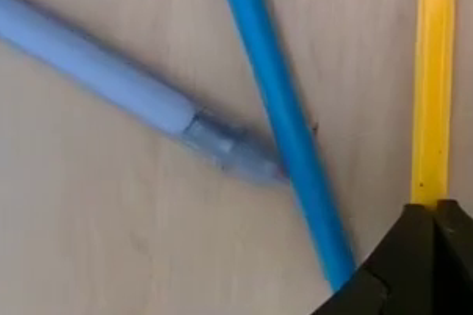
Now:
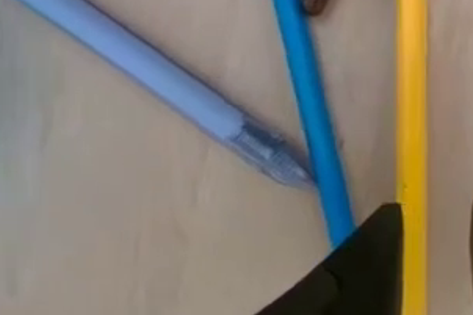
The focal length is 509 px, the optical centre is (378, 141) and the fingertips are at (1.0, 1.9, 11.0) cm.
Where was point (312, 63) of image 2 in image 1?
[269, 33]
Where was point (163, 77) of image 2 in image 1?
[94, 68]
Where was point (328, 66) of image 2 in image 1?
[288, 35]
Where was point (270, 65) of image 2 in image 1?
[218, 40]
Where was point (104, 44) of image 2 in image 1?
[21, 35]
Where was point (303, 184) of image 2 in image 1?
[274, 180]
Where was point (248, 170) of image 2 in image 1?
[204, 167]
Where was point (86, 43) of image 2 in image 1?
[5, 36]
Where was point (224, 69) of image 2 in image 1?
[166, 52]
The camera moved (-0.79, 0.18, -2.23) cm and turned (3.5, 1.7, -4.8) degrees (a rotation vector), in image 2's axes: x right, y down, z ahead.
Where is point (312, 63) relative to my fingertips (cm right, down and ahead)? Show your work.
Same point in image 1: (269, 33)
Lens distortion: small
With the camera's turn undone = (269, 33) rotated by (-3.5, -1.7, 4.8) degrees = (263, 55)
Disparity in x = 263 − 312 = -49 px
Pixels from centre = 263 − 378 = -115 px
Depth = (focal length × move right − pixels from centre × move ahead) ÷ disparity = (509 × (-0.79) − (-115) × (-2.23)) ÷ (-49) = (-402.11 − 256.45) ÷ (-49) = -658.56 ÷ (-49) = 13.4 cm
Right of the camera = (x − centre x) × depth ÷ focal length = (312 − 378) × 13.4 ÷ 509 = -1.7 cm
Down from the camera = (y − centre y) × depth ÷ focal length = (63 − 141) × 13.4 ÷ 509 = -2.1 cm
From the fingertips = (right, down, depth) − fingertips = (-1.7, -2.1, 13.4) − (1.0, 1.9, 11.0) = (-2.7, -4.0, 2.4) cm
Would closing now pinch that exact spot? no
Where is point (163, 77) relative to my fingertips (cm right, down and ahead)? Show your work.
Same point in image 1: (94, 68)
Lens distortion: small
With the camera's turn undone = (94, 68) rotated by (-3.5, -1.7, 4.8) degrees = (82, 74)
Disparity in x = 82 − 163 = -81 px
Pixels from centre = 82 − 378 = -296 px
Depth = (focal length × move right − pixels from centre × move ahead) ÷ disparity = (509 × (-0.79) − (-296) × (-2.23)) ÷ (-81) = (-402.11 − 660.08) ÷ (-81) = -1062.19 ÷ (-81) = 13.1 cm
Right of the camera = (x − centre x) × depth ÷ focal length = (163 − 378) × 13.1 ÷ 509 = -5.5 cm
Down from the camera = (y − centre y) × depth ÷ focal length = (77 − 141) × 13.1 ÷ 509 = -1.6 cm
From the fingertips = (right, down, depth) − fingertips = (-5.5, -1.6, 13.1) − (1.0, 1.9, 11.0) = (-6.5, -3.5, 2.1) cm
Would closing now pinch that exact spot? no
